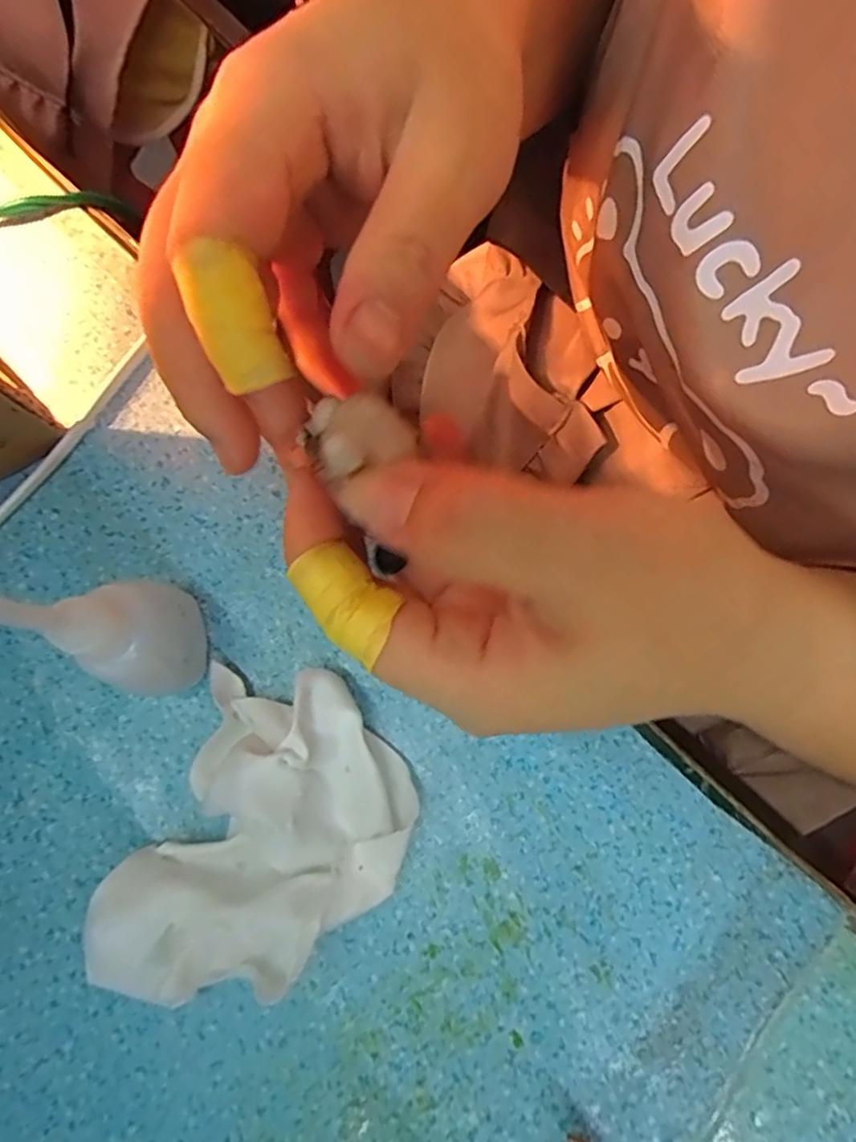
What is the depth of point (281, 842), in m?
0.178
